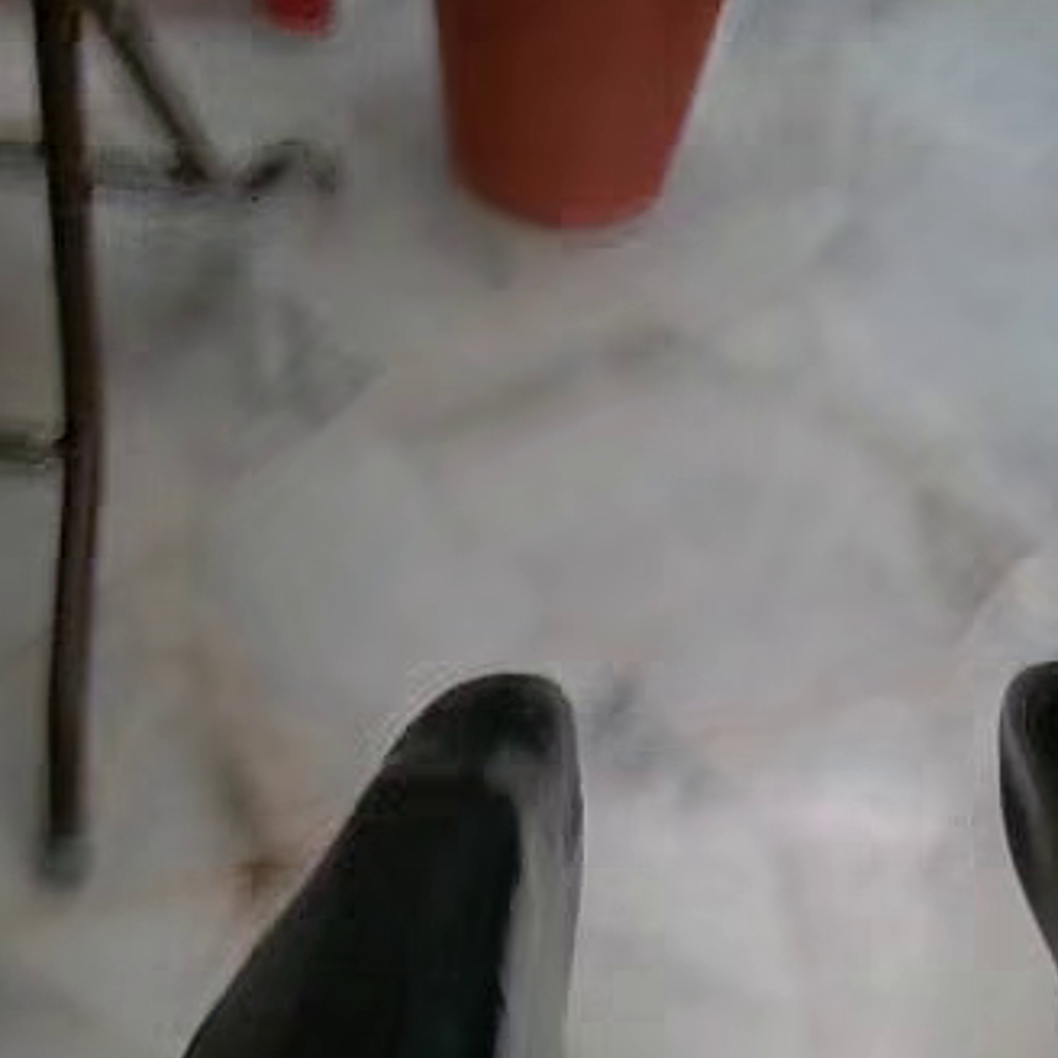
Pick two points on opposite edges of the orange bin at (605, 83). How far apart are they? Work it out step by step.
Actual span ≈ 19.1 cm
Edges: (443, 83), (698, 83)
Span in the image = 698 − 443 = 255 px
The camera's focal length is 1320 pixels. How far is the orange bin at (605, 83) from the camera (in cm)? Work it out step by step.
Distance = focal length × actual span ÷ span in the image = 1320 × 19.1 ÷ 255 = 98.9 cm
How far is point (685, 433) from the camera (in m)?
0.984
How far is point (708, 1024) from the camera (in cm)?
77.2
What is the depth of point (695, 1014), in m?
0.772
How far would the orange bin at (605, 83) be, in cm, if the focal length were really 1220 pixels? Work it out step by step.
Distance = focal length × actual span ÷ span in the image = 1220 × 19.1 ÷ 255 = 91.4 cm
